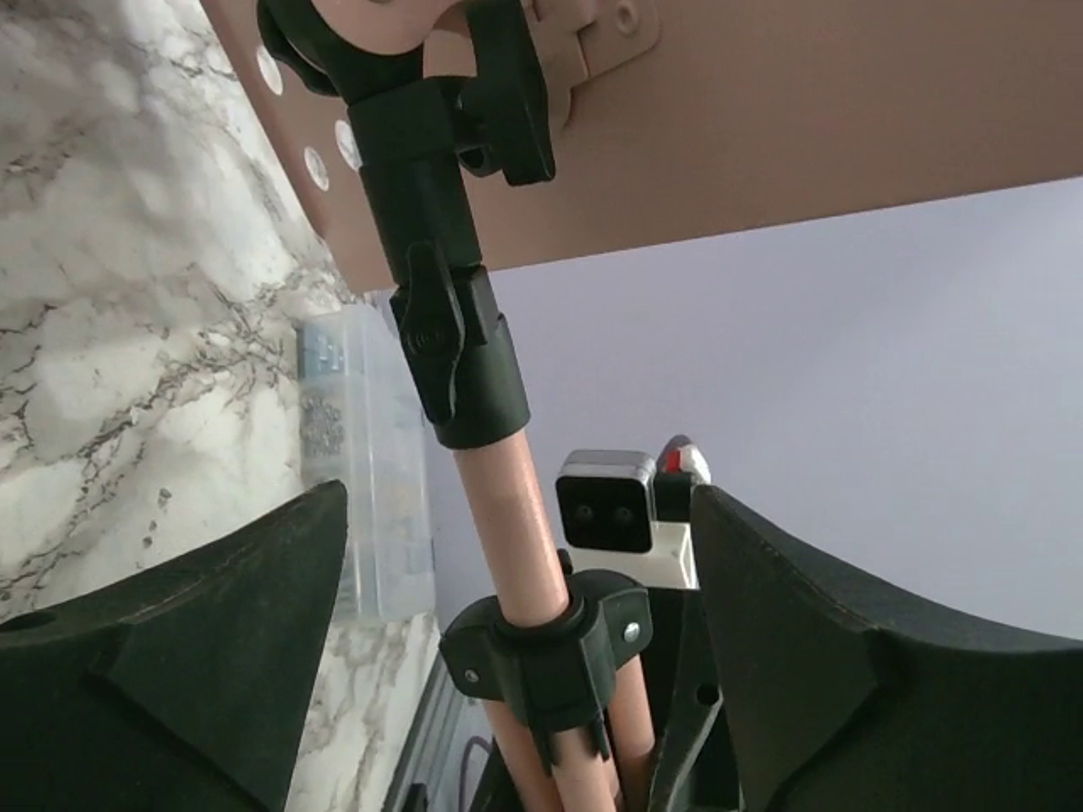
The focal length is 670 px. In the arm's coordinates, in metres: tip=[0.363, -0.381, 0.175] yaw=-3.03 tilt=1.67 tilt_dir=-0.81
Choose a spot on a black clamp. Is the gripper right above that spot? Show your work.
Black clamp: at (554, 669)
Where the gripper would land: left of the image
Offset right in the image ≈ 0.050 m
Offset up in the image ≈ 0.008 m
Image right, in the arm's axes = (cos(yaw), sin(yaw)) = (cos(-3.03), sin(-3.03)) = (-0.994, -0.111)
Image up, in the arm's axes = (-sin(yaw), cos(yaw)) = (0.111, -0.994)
Move = offset right × image right + offset up × image up = 0.050 × (-0.994, -0.111) + 0.008 × (0.111, -0.994) = (-0.049, -0.014) m
New position = tip + move = (0.363, -0.381) + (-0.049, -0.014) = (0.314, -0.395) m
Length of the move = √((-0.049)² + (-0.014)²) = 0.051 m
Lined up (within 0.02 m)? 0.051 ≥ 0.02, so no
